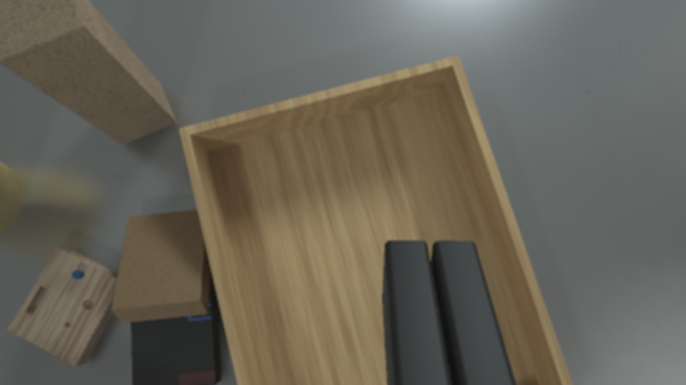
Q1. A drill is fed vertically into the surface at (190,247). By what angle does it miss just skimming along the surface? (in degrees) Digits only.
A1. 62

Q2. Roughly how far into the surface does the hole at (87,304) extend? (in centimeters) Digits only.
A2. 0.3

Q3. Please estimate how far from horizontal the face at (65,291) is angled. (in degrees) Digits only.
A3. 0

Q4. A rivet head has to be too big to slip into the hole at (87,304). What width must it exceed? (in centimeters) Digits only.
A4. 0.8

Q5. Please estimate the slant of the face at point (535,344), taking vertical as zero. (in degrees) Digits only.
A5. 0

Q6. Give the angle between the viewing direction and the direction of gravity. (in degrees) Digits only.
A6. 10

